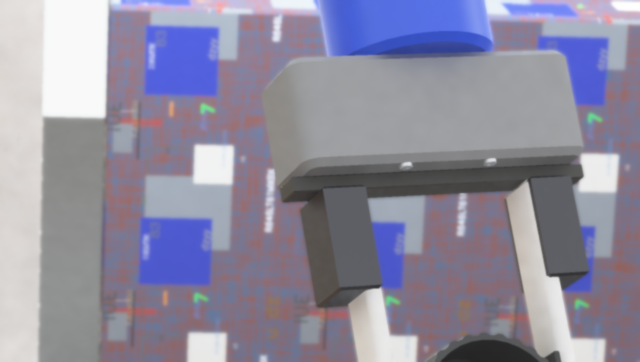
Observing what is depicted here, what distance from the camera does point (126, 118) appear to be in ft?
12.001

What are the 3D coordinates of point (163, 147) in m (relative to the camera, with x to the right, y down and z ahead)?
(-0.215, -0.046, 3.673)

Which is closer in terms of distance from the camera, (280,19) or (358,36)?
(358,36)

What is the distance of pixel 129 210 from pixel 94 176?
1.648 m

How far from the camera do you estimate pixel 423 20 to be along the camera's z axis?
38.49 inches

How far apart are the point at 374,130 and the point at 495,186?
0.193 feet

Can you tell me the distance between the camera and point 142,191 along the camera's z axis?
3.685m

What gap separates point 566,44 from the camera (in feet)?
12.108

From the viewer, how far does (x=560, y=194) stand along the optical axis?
995 mm

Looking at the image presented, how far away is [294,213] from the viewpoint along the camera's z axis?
3.712 m

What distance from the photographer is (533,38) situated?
3684mm

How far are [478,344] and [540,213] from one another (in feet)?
0.190

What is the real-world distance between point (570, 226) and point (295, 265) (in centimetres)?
274.3

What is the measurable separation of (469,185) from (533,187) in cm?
2.4

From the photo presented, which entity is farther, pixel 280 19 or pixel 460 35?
pixel 280 19

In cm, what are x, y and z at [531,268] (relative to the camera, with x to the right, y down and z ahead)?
(7.9, 3.2, 99.3)

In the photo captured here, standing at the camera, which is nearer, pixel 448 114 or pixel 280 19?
pixel 448 114

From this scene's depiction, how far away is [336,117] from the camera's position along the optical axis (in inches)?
38.00

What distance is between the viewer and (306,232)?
0.978 meters

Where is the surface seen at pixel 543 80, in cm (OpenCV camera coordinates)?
(8.3, -3.8, 100.1)

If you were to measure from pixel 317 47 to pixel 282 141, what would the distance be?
2688 millimetres
